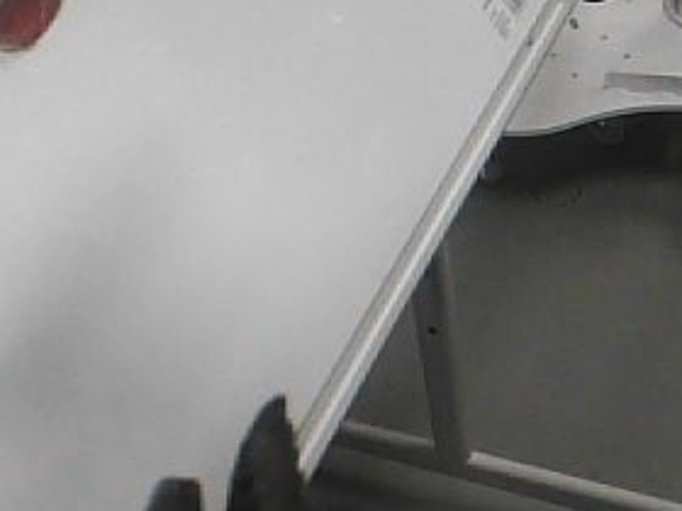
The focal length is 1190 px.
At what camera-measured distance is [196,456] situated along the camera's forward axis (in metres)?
0.501

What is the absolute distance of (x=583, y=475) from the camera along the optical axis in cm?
143.6

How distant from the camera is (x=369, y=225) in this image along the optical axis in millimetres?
605

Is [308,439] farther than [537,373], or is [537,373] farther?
[537,373]

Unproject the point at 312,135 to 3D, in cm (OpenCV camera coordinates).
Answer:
(-1.4, -5.9, 59.0)

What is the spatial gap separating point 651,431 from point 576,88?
573 millimetres

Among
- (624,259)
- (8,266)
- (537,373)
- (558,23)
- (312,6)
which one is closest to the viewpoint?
(8,266)

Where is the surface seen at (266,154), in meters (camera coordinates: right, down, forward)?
(-0.035, -0.048, 0.566)

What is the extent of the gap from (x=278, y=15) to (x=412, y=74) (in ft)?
0.324

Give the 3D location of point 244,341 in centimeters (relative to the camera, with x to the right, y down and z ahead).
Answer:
(-4.3, 3.9, 53.4)

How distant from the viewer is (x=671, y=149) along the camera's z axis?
6.178 feet

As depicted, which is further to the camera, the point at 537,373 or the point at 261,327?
the point at 537,373

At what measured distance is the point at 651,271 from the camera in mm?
1688

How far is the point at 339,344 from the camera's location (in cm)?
57.4

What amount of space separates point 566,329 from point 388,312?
1058 millimetres

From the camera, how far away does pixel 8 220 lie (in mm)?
464

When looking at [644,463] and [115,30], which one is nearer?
[115,30]

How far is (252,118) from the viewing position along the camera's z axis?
0.564 m

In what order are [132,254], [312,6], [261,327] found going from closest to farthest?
[132,254] < [261,327] < [312,6]

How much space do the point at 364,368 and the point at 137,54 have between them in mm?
187

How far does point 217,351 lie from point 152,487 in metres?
0.070

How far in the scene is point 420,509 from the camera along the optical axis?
1428 millimetres

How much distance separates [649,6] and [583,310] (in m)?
0.571
